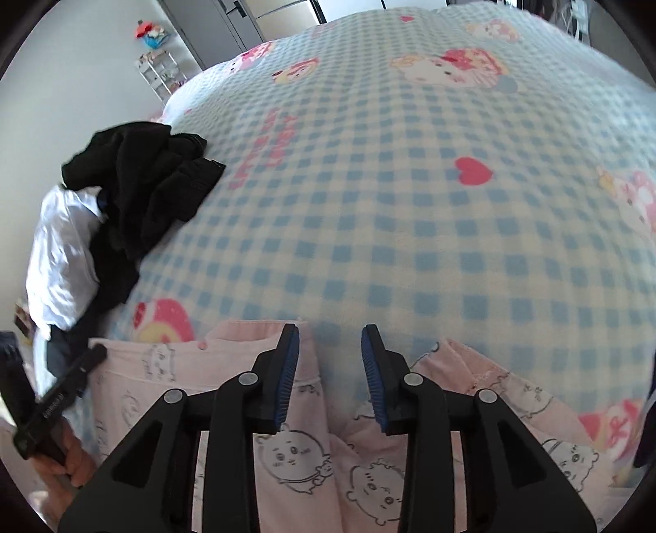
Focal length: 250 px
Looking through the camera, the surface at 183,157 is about 293 mm away.
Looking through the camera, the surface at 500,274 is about 129 mm away.
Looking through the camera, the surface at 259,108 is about 375 mm away.
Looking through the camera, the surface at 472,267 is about 139 mm away.
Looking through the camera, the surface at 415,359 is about 126 mm away.
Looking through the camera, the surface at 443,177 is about 181 mm away.
